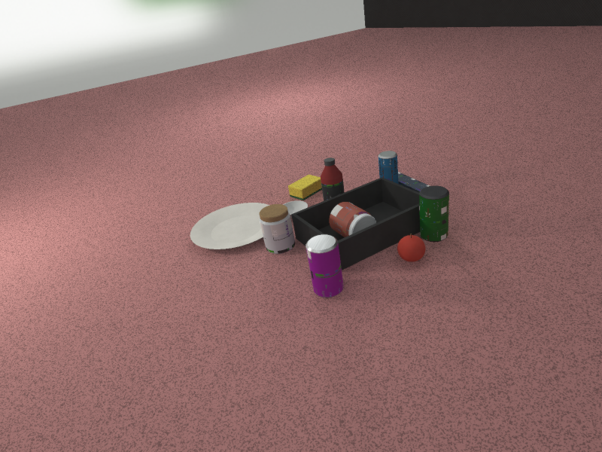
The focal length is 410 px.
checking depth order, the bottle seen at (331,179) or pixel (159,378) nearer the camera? Pixel (159,378).
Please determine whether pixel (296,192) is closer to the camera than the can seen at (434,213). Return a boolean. False
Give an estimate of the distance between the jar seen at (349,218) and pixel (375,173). ~448 mm.
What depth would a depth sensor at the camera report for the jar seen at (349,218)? ~990 mm.
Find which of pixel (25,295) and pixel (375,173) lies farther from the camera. Pixel (375,173).
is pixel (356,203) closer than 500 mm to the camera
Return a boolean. False
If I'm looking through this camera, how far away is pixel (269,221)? ~998 mm.
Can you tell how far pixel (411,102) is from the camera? ~2069 mm.
